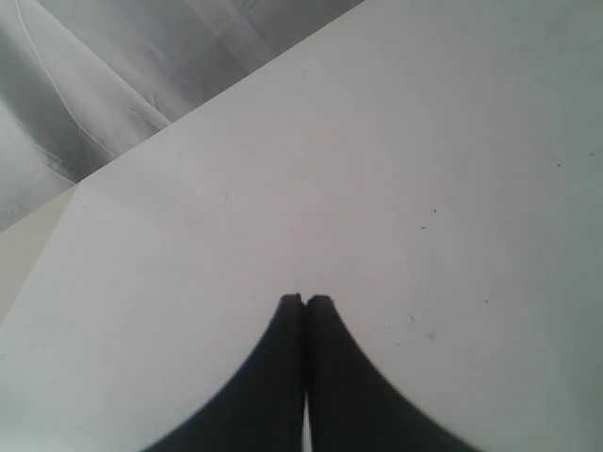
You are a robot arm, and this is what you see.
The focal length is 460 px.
depth of point x=446, y=119
A) 384 mm B) 605 mm
A
Which would the camera see as farther away: point x=491, y=25 or point x=562, y=137?
A) point x=562, y=137 B) point x=491, y=25
B
Is point x=210, y=339 more than 200 mm from where the picture was taken?
A) Yes B) No
A
Which is closer: point x=105, y=78, point x=566, y=304?
A) point x=566, y=304 B) point x=105, y=78
A
What's the range from the camera to point x=113, y=192?
A) 4807 mm B) 1364 mm C) 727 mm D) 2561 mm
C
